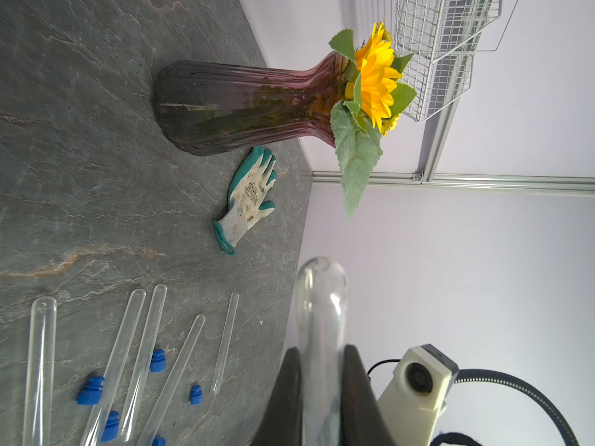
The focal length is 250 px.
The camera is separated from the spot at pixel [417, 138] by 667 mm.
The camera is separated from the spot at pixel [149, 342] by 297 mm.
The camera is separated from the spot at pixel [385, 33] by 215 mm.
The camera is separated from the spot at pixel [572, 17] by 351 mm.
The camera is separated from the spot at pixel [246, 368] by 529 mm.
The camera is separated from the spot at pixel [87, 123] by 230 mm.
